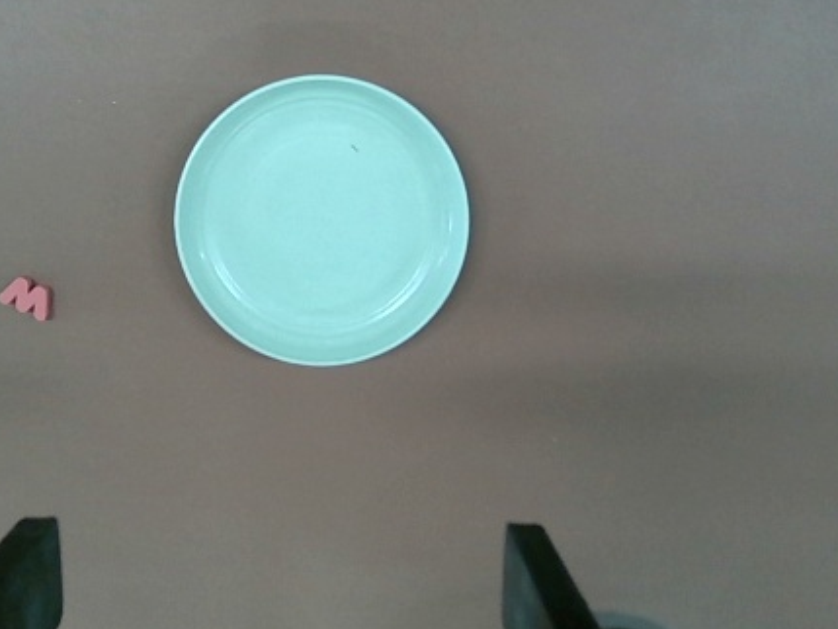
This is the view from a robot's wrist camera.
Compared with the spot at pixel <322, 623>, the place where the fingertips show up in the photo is higher.
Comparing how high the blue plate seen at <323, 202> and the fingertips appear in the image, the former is higher.
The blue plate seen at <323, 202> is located 15 in from the end effector's fingertips.
